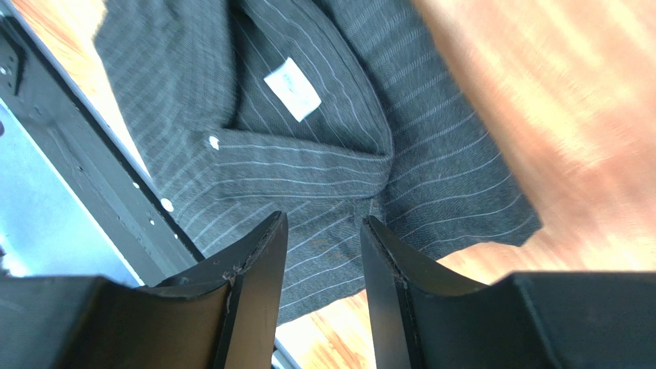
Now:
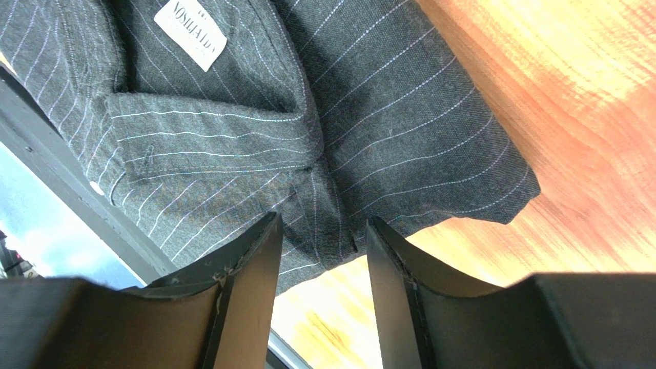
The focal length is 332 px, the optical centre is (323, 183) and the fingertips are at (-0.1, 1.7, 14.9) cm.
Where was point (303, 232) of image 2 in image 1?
[356, 248]
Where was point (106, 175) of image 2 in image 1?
[184, 193]
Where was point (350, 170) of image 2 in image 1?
[401, 203]
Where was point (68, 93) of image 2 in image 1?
[159, 125]
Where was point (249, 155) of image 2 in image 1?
[329, 184]
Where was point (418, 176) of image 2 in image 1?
[456, 209]
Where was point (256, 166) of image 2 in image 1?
[331, 193]
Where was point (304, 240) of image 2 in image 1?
[357, 255]
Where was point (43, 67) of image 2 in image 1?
[143, 103]
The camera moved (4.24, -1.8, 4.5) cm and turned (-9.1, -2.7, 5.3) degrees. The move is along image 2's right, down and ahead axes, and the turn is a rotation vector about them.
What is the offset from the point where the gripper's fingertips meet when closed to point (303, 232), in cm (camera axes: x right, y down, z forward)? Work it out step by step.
In image 1: (356, 248)
Lens distortion: small
With the camera's turn undone = (356, 248) rotated by (9.1, 2.7, -5.3) degrees = (375, 191)
Shift in x = 375 - 303 = 72 px
Pixels from centre = 375 - 323 = 52 px
Depth = (focal length · move right - pixels from centre · move ahead) / shift = (332 · 4.24 - 52 · 4.5) / 72 = (1407.68 - 234) / 72 = 1173.68 / 72 = 16.3 cm
Right of the camera = (x - centre x) · depth / focal length = (303 - 323) · 16.3 / 332 = -1.0 cm
Down from the camera = (y - centre y) · depth / focal length = (232 - 183) · 16.3 / 332 = 2.4 cm
Offset = (right, down, depth) - fingertips = (-1.0, 2.4, 16.3) - (-0.1, 1.7, 14.9) = (-0.9, 0.7, 1.4) cm
Would the fingertips close on that exact spot? maybe
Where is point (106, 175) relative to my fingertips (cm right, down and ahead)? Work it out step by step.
In image 1: (184, 193)
Lens distortion: small
With the camera's turn undone = (184, 193) rotated by (9.1, 2.7, -5.3) degrees = (200, 152)
Shift in x = 200 - 106 = 94 px
Pixels from centre = 200 - 323 = -123 px
Depth = (focal length · move right - pixels from centre · move ahead) / shift = (332 · 4.24 - (-123) · 4.5) / 94 = (1407.68 - (-553.5)) / 94 = 1961.18 / 94 = 20.9 cm
Right of the camera = (x - centre x) · depth / focal length = (106 - 323) · 20.9 / 332 = -13.7 cm
Down from the camera = (y - centre y) · depth / focal length = (175 - 183) · 20.9 / 332 = -0.5 cm
Offset = (right, down, depth) - fingertips = (-13.7, -0.5, 20.9) - (-0.1, 1.7, 14.9) = (-13.6, -2.2, 6.0) cm
Would the fingertips close on that exact spot? no
